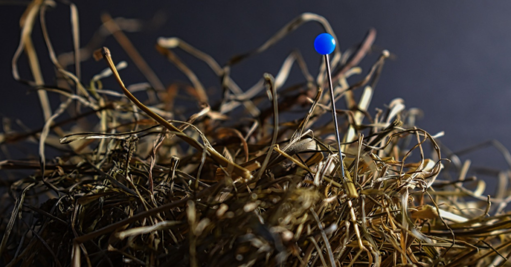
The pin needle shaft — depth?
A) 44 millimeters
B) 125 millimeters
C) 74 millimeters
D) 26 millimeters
B)
